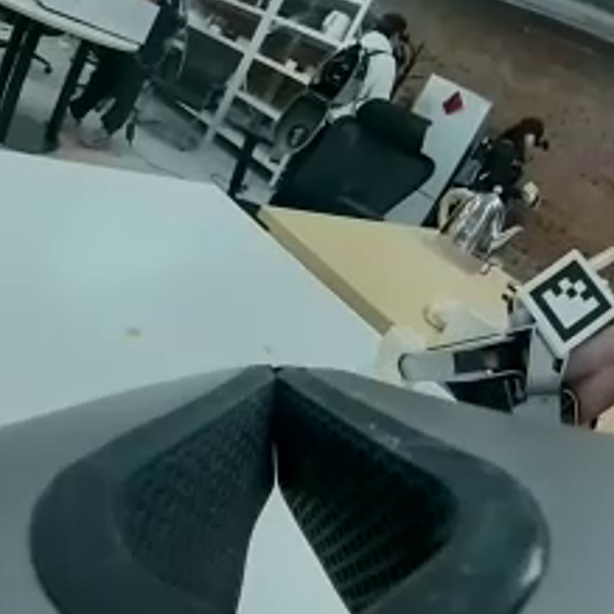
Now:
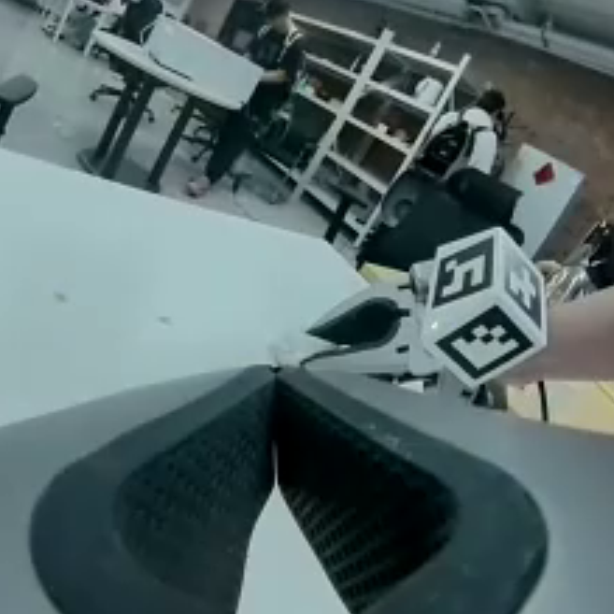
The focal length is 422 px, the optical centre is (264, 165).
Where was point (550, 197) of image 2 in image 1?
[459, 126]
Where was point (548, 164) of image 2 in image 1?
[456, 93]
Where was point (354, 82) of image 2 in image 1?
[260, 19]
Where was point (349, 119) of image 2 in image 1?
[257, 57]
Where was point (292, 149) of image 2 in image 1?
[198, 90]
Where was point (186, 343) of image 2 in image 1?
out of view
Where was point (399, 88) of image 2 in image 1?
[307, 23]
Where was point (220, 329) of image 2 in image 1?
[51, 315]
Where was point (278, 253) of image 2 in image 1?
[153, 205]
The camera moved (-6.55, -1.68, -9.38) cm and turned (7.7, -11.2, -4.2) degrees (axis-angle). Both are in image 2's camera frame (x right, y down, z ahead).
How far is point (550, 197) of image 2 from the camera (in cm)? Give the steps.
In image 1: (459, 126)
Lens distortion: too large to triangulate
Depth ≈ 271.7 cm
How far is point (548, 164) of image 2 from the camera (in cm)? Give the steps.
In image 1: (456, 93)
Lens distortion: too large to triangulate
Depth ≈ 279.1 cm
